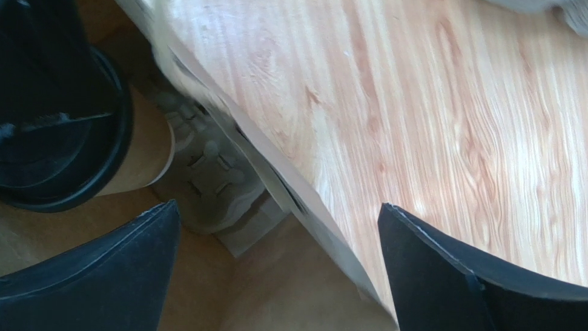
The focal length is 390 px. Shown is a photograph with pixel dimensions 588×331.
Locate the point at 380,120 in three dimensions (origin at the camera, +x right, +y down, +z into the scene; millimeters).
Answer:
(96, -49, 439)

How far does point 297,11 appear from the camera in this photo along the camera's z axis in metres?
0.421

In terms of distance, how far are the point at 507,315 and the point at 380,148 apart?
382 mm

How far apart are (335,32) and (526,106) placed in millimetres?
230

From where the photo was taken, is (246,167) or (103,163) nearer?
(103,163)

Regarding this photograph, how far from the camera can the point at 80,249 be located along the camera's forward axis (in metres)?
0.098

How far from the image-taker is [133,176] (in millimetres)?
228

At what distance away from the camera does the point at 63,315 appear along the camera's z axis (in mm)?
72

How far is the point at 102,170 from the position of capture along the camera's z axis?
18.0 cm

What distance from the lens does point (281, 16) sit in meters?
0.421

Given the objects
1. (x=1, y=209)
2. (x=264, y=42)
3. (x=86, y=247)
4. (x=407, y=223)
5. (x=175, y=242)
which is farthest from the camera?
(x=264, y=42)

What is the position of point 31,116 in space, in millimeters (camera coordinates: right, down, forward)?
(-85, -16, 122)

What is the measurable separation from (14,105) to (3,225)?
0.092 m

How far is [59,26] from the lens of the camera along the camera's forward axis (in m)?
0.137

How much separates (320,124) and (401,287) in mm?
321

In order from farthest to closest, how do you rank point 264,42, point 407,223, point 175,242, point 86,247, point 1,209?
1. point 264,42
2. point 1,209
3. point 175,242
4. point 407,223
5. point 86,247

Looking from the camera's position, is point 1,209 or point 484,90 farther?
point 484,90

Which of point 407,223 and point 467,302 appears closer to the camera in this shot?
point 467,302

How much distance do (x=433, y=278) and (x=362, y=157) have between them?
1.138 ft

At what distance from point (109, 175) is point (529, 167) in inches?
17.58

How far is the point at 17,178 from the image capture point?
16.8 centimetres

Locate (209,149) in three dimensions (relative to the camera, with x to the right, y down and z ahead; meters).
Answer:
(-0.095, -0.018, 0.434)

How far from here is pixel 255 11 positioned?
1.376 feet
